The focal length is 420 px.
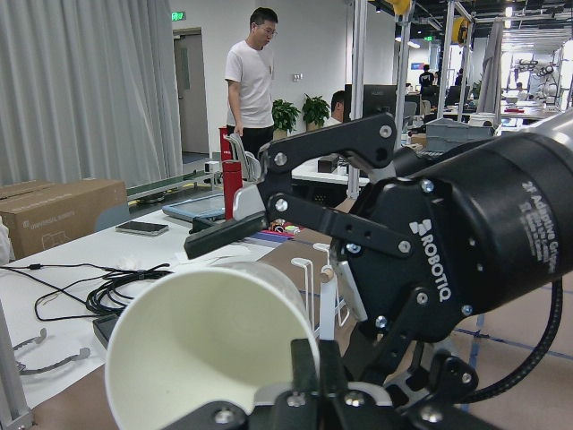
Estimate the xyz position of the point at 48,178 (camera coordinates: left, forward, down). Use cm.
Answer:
(202.4, 350.0, -32.1)

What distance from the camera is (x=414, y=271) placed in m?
0.192

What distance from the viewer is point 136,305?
163mm

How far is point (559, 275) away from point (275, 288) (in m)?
0.132

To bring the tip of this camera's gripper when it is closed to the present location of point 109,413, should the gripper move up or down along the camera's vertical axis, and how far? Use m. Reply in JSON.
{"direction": "down", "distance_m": 0.188}

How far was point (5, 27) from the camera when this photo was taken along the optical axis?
3062mm

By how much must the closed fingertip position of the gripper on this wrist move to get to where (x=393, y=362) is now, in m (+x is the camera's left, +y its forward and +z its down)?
(-0.035, 0.028, 0.009)

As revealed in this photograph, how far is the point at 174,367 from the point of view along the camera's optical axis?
0.619 feet

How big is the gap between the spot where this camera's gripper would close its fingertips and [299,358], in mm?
23

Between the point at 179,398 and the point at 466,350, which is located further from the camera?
the point at 466,350

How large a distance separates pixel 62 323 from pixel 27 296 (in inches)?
7.09

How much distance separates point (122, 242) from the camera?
1.282m

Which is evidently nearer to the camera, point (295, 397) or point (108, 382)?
point (295, 397)

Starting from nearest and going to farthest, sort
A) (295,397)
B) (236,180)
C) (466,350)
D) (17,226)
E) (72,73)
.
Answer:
(295,397) < (466,350) < (236,180) < (17,226) < (72,73)

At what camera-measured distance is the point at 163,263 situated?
3.684 feet

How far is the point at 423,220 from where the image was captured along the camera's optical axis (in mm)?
191

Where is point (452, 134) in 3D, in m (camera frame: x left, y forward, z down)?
(-0.913, 2.313, -0.456)

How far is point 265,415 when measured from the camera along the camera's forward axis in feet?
0.371

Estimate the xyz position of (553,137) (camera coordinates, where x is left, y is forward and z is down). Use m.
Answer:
(-0.124, 0.194, -0.037)

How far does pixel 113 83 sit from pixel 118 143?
562mm

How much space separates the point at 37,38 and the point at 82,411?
11.990 feet

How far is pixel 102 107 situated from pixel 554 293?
4.227 metres

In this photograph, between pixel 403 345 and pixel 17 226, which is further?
pixel 17 226

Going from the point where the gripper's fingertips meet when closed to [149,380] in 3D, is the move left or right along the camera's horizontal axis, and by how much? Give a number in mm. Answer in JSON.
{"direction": "left", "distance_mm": 70}

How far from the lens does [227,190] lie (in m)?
1.377

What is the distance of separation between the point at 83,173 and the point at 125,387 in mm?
4073

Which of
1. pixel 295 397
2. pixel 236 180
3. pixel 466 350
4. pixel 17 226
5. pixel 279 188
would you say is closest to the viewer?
pixel 295 397
